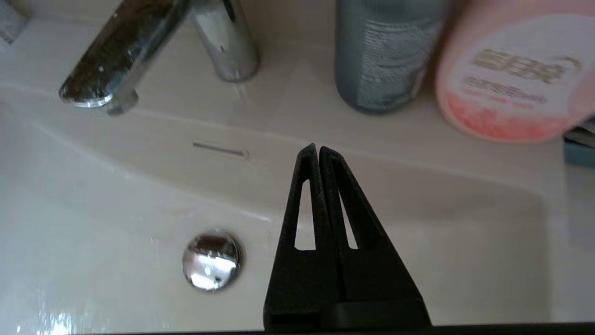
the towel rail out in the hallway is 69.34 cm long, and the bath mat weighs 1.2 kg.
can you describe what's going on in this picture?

a black two-fingered gripper is reaching over a white sink with a chrome faucet and a shiny metal drain stopper. a dark grey can and a pink container with a pale label stand along the back edge. the gripper's fingers are close together and don't seem to be holding anything.

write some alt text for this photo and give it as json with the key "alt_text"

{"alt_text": "a black gripper over a white sink, with a chrome faucet and containers along the back edge"}

How far off is the chrome drain stopper at (212, 260) from whoever took this picture? Answer in a sentence.

It's roughly 33.6 centimeters from the lens.

What's the camera depth reading for pixel (276, 56)? Tell me briefly.

30.5 centimeters.

Estimate the camera's range to pixel (271, 138). Answer in a sentence.

I'd say 26.7 centimeters.

Distance of pixel (310, 105) from the lens? Tell me briefly.

Looks like 27.5 centimeters.

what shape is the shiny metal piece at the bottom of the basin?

it's round.

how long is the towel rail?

69.34 cm

